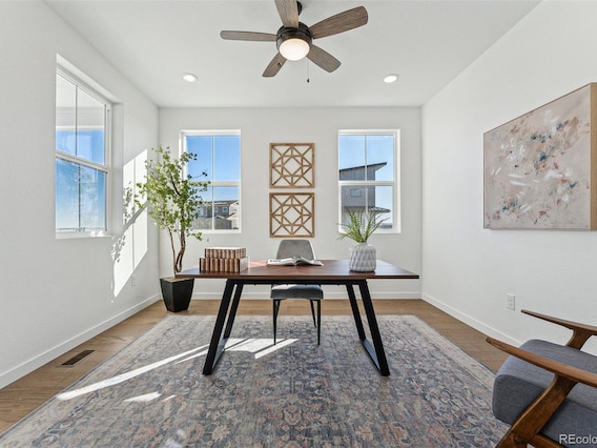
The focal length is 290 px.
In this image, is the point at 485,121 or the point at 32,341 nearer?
the point at 32,341

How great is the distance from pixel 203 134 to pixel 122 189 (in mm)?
1440

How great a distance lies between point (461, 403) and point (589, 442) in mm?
844

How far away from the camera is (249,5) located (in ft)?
6.95

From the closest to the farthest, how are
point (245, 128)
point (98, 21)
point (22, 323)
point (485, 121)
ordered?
point (22, 323)
point (98, 21)
point (485, 121)
point (245, 128)

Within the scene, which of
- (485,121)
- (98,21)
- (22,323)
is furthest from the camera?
(485,121)

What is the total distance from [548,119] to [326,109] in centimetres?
252

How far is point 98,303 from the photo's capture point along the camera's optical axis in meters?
2.67

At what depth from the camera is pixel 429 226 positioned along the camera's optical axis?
3.85m

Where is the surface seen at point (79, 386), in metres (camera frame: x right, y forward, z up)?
(-1.35, 1.76, -1.00)

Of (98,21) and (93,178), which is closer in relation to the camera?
(98,21)

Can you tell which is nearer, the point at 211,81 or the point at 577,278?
the point at 577,278

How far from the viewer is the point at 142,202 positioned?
137 inches

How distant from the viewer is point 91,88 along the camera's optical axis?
9.01ft

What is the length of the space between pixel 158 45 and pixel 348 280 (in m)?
2.59

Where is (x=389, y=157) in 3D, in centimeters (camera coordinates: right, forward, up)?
(128, 418, 94)

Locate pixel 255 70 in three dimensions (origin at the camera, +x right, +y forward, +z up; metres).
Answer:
(-0.44, 3.02, 1.58)

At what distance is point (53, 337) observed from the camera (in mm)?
2133

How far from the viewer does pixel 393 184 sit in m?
4.16

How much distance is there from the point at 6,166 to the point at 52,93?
72cm

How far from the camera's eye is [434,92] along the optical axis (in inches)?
141

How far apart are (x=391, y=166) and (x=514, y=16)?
6.81 ft

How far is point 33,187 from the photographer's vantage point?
1.97 metres
